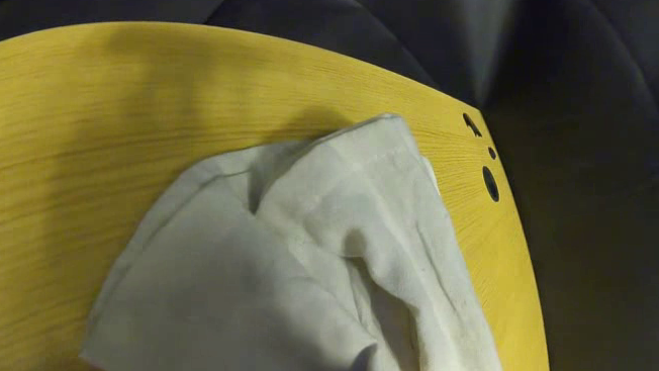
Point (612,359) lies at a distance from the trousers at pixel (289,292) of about 0.618 m.
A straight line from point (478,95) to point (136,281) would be 0.625 m long.
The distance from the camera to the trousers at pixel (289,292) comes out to 0.115 m.
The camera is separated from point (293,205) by 0.138 m.
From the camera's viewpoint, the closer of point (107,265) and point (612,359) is point (107,265).
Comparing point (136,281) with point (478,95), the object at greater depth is point (478,95).
